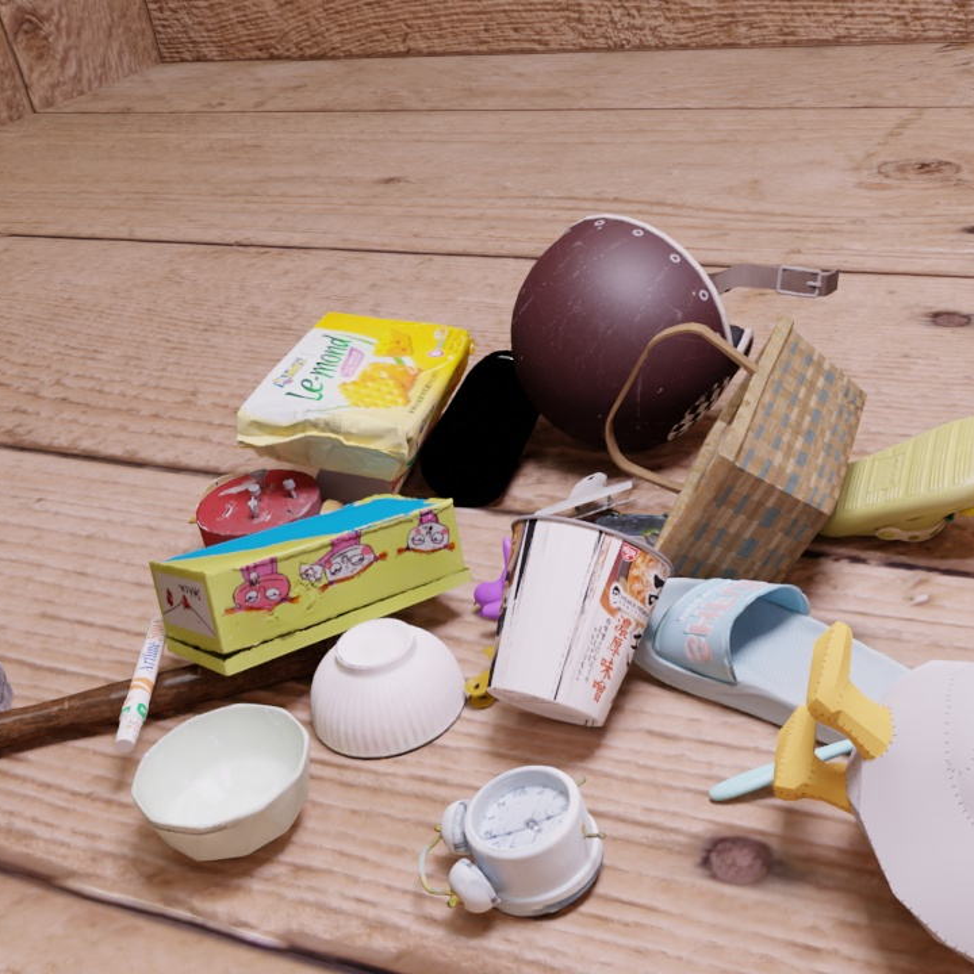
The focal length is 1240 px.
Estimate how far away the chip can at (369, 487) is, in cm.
124.4
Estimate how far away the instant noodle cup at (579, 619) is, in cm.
89.0
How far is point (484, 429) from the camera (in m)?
1.198
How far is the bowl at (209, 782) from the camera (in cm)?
84.0
